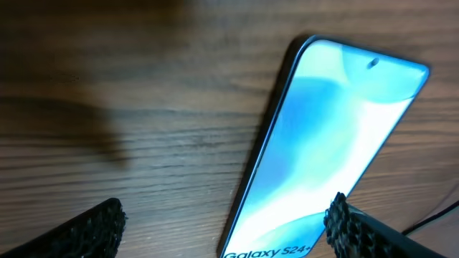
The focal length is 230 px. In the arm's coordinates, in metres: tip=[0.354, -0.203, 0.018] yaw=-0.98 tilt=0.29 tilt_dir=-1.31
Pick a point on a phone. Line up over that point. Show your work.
Phone: at (348, 87)
Going straight down, the gripper lands at: (212, 165)
Error right in the image ≈ 0.062 m
Error up in the image ≈ 0.040 m
Image right, in the arm's axes = (cos(yaw), sin(yaw)) = (cos(-0.98), sin(-0.98)) = (0.557, -0.830)
Image up, in the arm's axes = (-sin(yaw), cos(yaw)) = (0.830, 0.557)
Move = error right · image right + error up · image up = 0.062 · (0.557, -0.830) + 0.040 · (0.830, 0.557) = (0.068, -0.029) m
Target = tip + move = (0.354, -0.203) + (0.068, -0.029) = (0.422, -0.232) m
Length of the move = √(0.068² + (-0.029)²) = 0.074 m
Lined up to begin with (within 0.02 m)? 0.074 ≥ 0.02, so no
